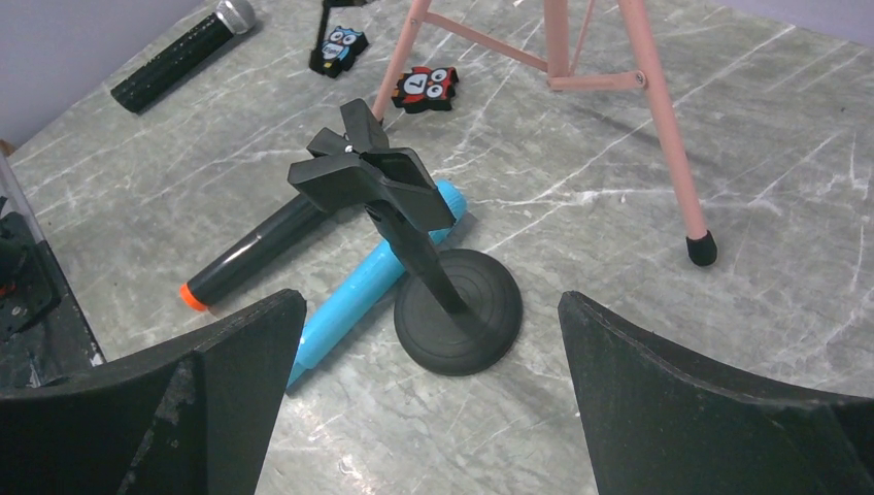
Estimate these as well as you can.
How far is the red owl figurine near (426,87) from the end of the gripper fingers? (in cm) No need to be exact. Distance is 40 cm.
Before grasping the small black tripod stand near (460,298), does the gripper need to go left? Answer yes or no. no
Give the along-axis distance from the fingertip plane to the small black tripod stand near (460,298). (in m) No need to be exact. Roughly 0.12 m ahead of the tips.
